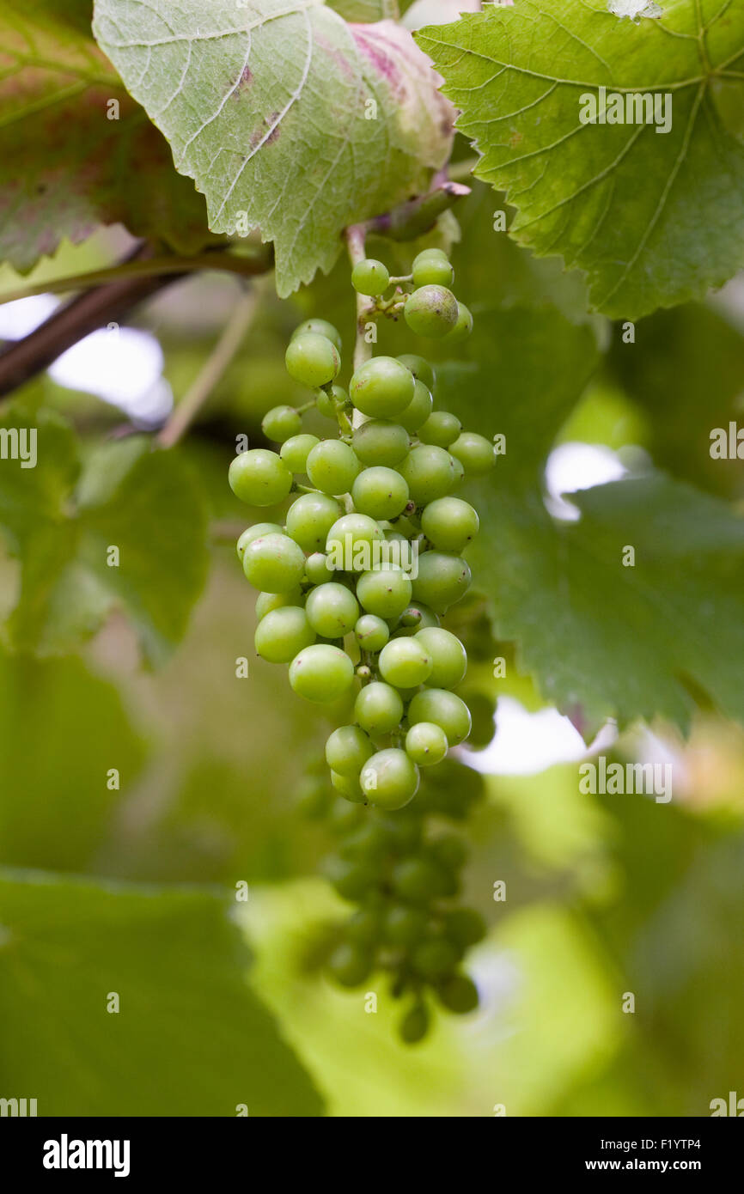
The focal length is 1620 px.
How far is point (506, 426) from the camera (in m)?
0.41
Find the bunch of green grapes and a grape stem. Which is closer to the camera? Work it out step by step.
Bunch of green grapes: at (368, 541), depth ~ 29.4 cm
Grape stem: at (210, 370), depth ~ 48.6 cm
Compare the depths: 29.4 < 48.6
Closer: bunch of green grapes
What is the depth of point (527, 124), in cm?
32.3
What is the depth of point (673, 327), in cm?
53.0
